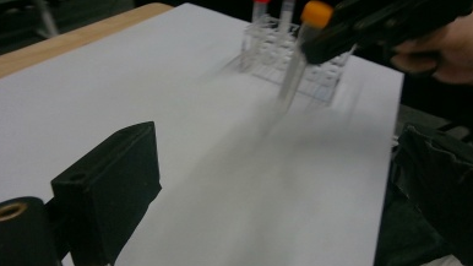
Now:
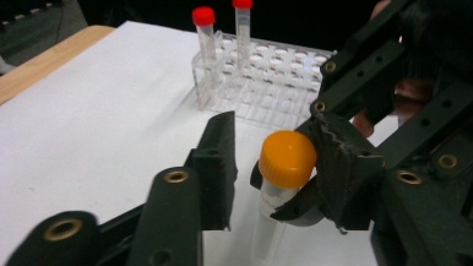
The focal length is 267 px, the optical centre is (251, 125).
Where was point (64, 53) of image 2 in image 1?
[132, 18]
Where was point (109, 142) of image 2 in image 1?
[169, 81]
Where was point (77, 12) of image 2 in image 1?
out of view
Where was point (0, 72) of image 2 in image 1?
[48, 38]
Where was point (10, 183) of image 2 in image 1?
[97, 92]
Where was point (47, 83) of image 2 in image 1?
[122, 35]
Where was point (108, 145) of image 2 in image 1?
[168, 82]
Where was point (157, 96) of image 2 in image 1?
[207, 58]
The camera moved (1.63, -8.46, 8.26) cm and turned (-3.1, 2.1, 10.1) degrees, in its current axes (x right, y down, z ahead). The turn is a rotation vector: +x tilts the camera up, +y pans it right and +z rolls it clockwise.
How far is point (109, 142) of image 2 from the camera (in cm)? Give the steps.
Match in image 1: (169, 81)
Lens distortion: small
Corrected for the turn = (169, 81) rotated by (3.1, -2.1, -10.1) degrees = (150, 82)
Disparity in y = 82 - 142 = -60 px
Pixels from centre = 82 - 125 = -43 px
Depth = (focal length * move down - pixels from centre * move ahead) / disparity = (267 * (-8.46) - (-43) * 8.26) / (-60) = (-2258.82 - (-355.18)) / (-60) = -1903.64 / (-60) = 31.7 cm
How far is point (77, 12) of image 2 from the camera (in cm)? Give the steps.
Match in image 1: out of view, so can't triangulate
Estimated depth: about 196.6 cm
